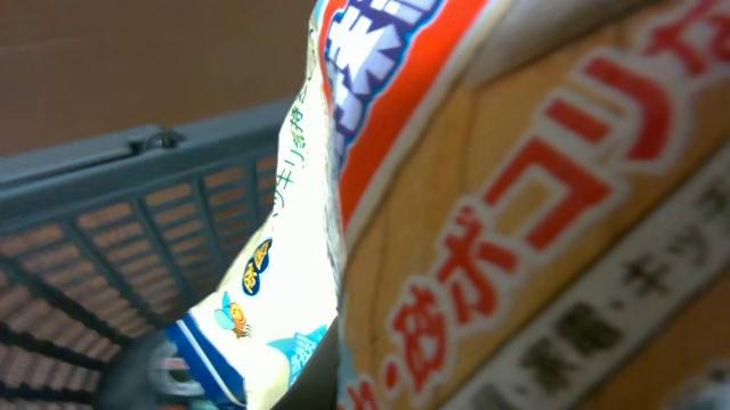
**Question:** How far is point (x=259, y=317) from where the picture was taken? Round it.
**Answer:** 18 centimetres

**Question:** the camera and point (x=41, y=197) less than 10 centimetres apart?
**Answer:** no

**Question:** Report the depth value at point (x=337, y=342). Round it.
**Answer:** 8 centimetres

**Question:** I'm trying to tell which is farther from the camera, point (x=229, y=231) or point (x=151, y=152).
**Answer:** point (x=229, y=231)

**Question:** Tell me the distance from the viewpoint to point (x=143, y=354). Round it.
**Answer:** 35 centimetres

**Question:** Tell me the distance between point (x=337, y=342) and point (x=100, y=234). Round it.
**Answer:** 24 centimetres

